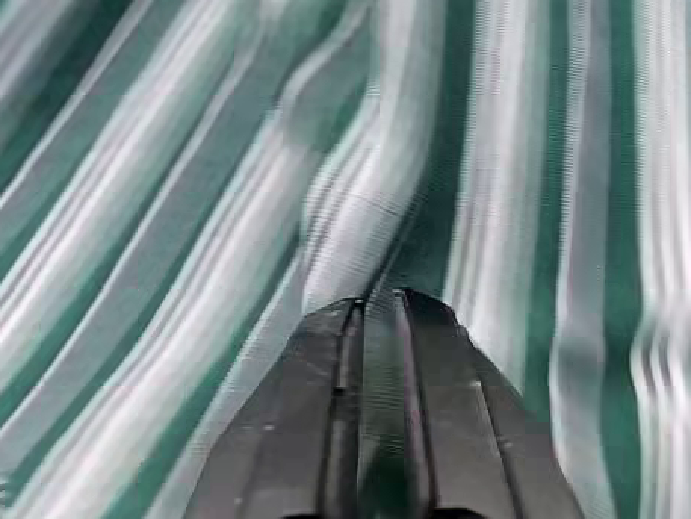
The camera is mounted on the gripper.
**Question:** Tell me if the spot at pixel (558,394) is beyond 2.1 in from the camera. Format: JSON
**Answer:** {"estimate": true}

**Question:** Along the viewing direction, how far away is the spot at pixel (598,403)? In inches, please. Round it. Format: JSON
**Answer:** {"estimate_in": 4}

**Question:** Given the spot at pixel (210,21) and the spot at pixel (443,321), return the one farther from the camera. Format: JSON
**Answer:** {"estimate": "spot at pixel (210,21)"}

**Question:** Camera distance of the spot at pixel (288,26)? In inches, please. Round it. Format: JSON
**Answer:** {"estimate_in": 5}

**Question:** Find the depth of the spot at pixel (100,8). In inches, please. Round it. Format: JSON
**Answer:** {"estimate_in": 5}

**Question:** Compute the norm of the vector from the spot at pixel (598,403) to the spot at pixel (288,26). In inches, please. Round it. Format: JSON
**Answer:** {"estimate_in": 5}

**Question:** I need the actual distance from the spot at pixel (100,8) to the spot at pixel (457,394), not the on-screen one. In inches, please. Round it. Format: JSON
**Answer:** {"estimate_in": 6}

